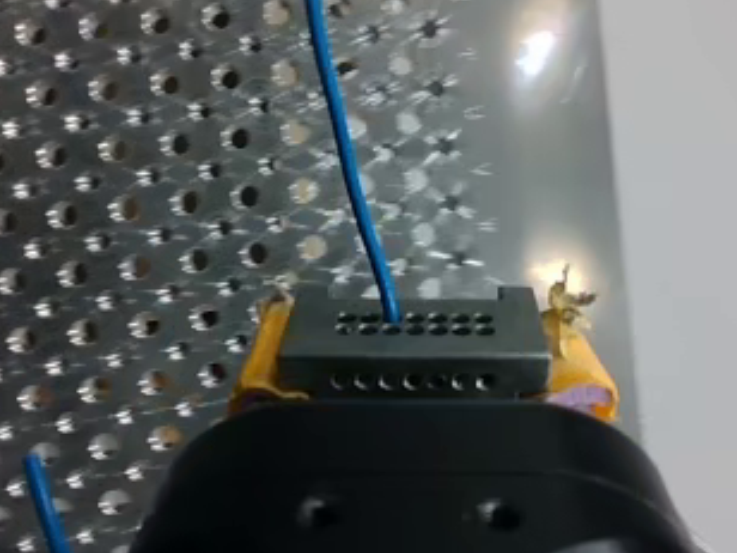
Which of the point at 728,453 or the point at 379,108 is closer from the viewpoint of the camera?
the point at 379,108

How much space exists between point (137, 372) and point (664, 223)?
0.653 feet

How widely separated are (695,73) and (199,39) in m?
0.179

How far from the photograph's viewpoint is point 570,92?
0.256 metres

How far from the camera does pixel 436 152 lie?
254 mm

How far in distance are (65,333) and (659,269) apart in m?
0.215

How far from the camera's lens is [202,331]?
0.832ft

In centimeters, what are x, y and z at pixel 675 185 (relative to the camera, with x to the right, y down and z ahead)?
(11.6, -3.4, 26.5)

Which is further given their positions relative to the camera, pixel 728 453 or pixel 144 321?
pixel 728 453

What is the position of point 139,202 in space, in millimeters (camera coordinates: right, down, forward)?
(-77, -25, 250)

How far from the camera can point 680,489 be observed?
27.6cm

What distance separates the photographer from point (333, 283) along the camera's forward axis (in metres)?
0.255

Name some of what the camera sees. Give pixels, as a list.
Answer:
- blue cable (348, 171)
- black connector (410, 343)

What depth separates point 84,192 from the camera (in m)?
0.249

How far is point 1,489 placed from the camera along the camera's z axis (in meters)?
0.254

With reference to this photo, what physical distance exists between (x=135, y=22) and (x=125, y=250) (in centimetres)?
7.6

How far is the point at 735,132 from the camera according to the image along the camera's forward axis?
265 mm

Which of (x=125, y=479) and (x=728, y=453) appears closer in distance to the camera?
(x=125, y=479)
